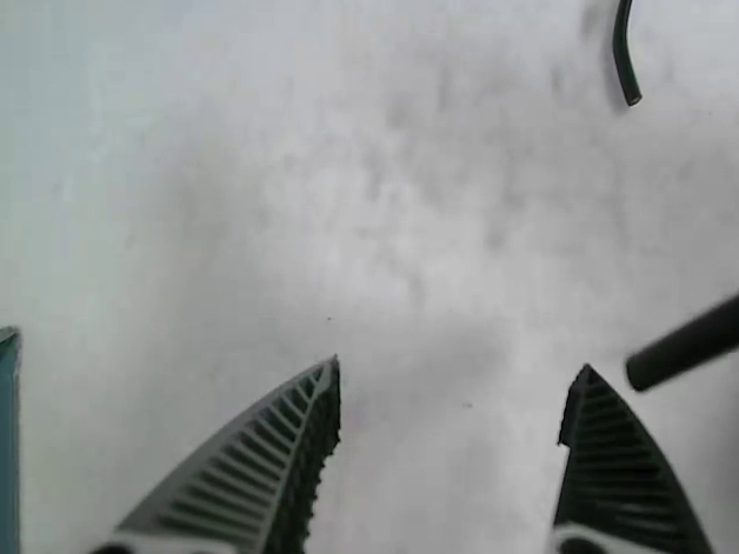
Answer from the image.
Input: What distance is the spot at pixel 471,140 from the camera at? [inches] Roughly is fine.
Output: 7 in
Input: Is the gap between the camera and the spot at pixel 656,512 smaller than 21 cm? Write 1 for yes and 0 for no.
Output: 1
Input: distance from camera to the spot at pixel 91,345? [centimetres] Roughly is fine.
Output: 19 cm
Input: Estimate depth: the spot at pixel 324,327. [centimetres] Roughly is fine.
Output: 17 cm
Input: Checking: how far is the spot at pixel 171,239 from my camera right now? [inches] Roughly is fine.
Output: 8 in
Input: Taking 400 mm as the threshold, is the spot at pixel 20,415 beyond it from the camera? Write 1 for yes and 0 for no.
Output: 0
